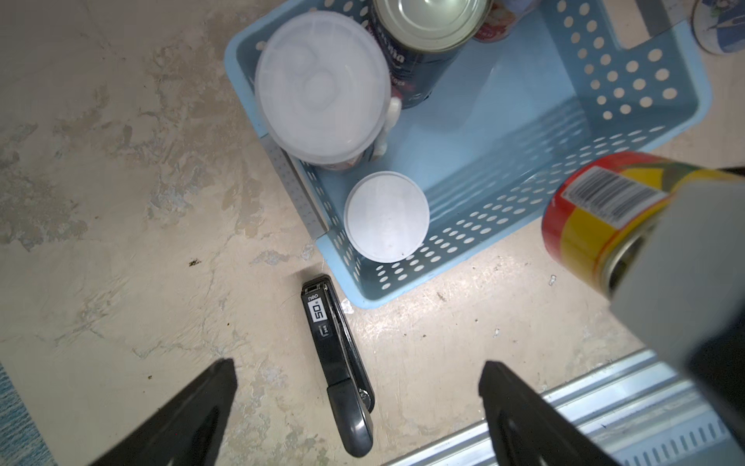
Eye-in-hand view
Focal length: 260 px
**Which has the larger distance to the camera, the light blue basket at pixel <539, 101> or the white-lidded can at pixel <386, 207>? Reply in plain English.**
For the light blue basket at pixel <539, 101> versus the white-lidded can at pixel <386, 207>, the deeper object is the light blue basket.

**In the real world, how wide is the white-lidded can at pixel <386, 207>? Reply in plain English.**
Measured across, the white-lidded can at pixel <386, 207> comes to 64 mm.

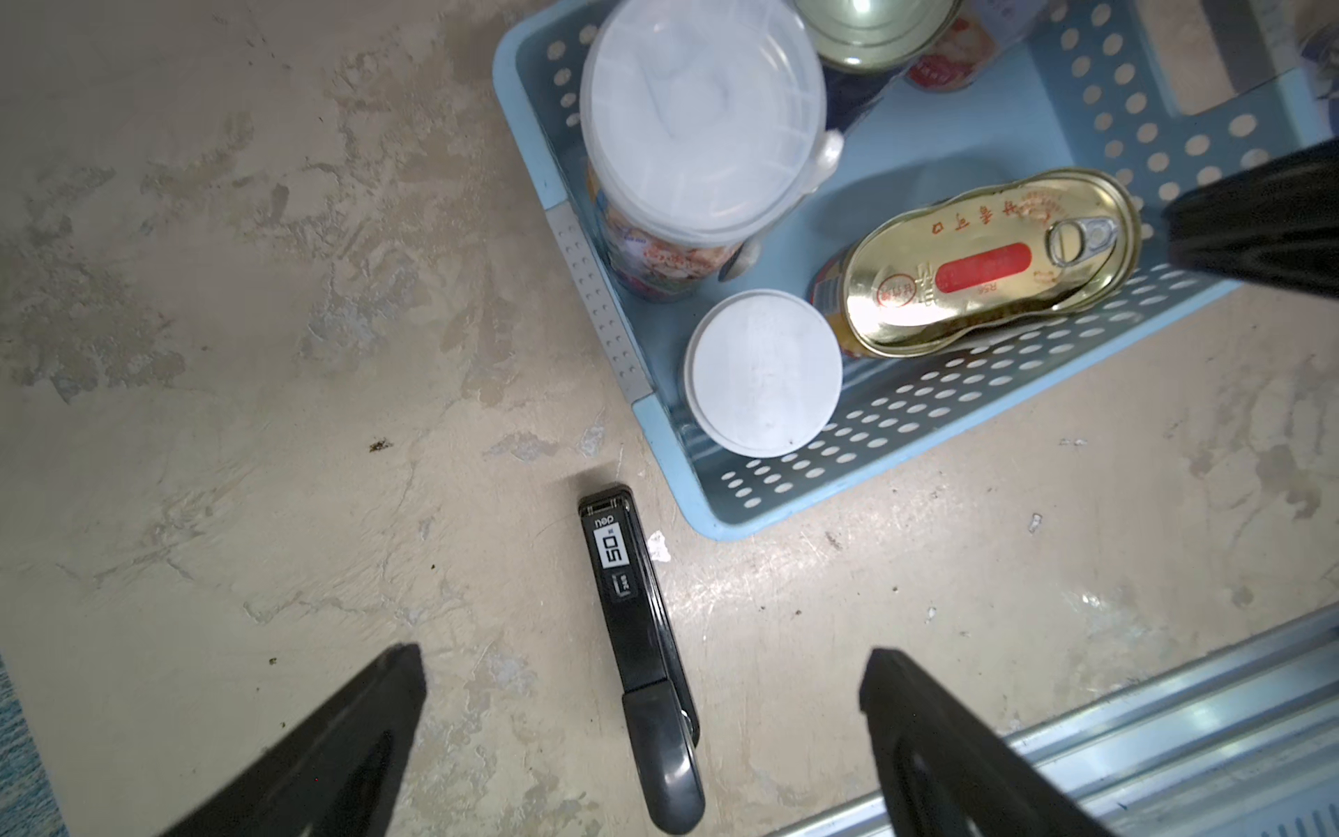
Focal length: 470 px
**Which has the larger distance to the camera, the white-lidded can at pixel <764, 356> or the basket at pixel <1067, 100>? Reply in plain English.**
For the white-lidded can at pixel <764, 356> versus the basket at pixel <1067, 100>, the deeper object is the basket.

